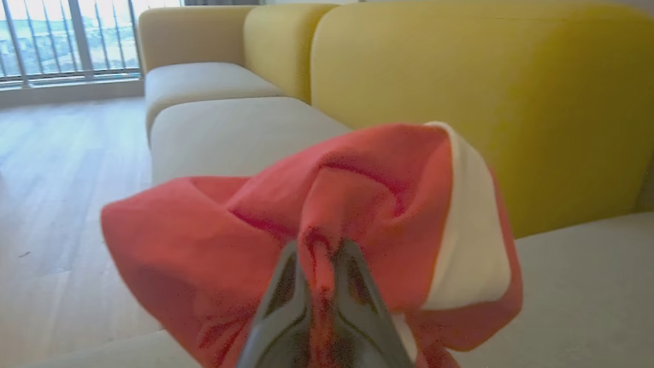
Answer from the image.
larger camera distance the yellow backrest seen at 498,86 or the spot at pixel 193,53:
spot at pixel 193,53
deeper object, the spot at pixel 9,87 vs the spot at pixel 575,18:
spot at pixel 9,87
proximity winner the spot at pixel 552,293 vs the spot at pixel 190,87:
spot at pixel 552,293
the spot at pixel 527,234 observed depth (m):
0.77
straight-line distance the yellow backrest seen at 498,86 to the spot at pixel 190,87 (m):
1.40
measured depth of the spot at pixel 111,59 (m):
3.64
